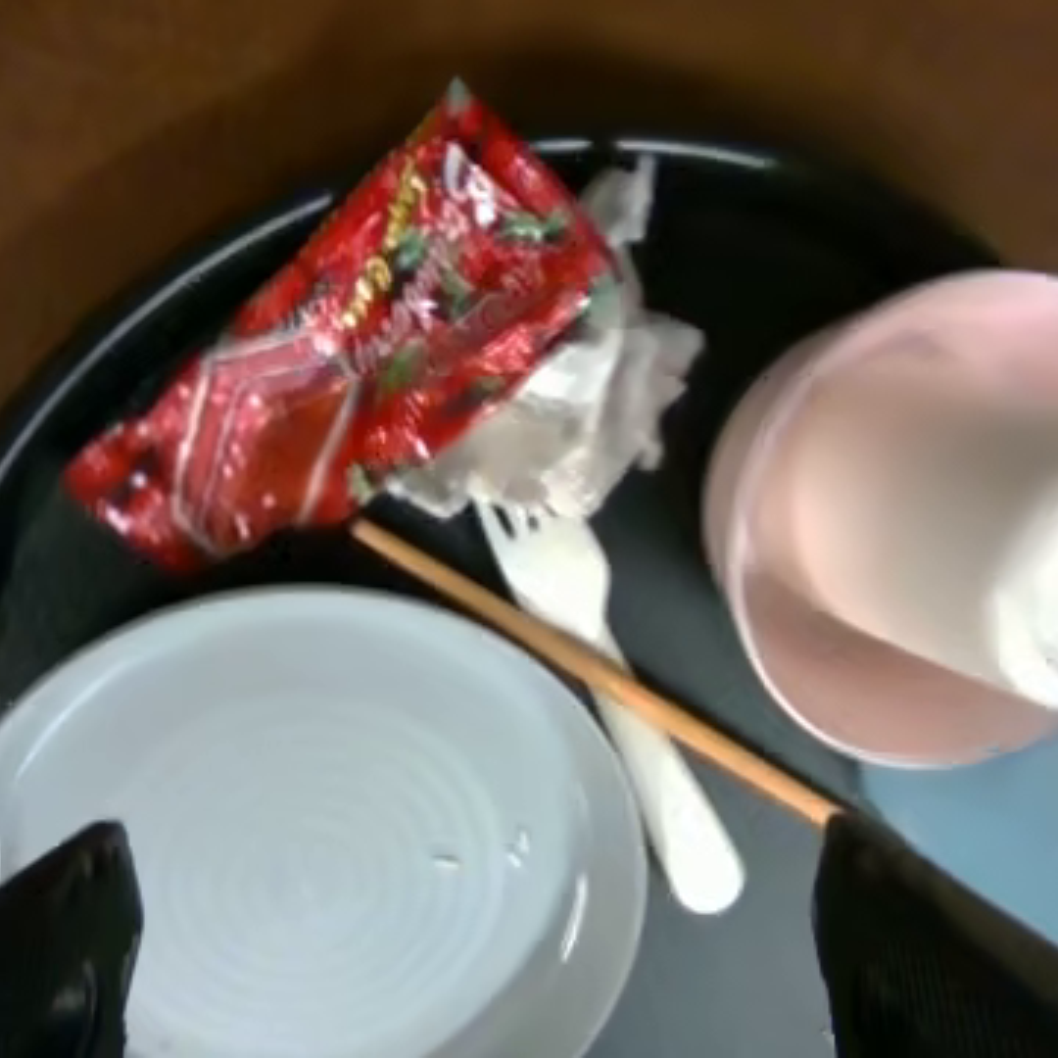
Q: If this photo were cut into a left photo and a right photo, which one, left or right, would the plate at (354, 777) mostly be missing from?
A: right
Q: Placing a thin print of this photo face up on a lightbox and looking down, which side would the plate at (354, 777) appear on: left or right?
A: left
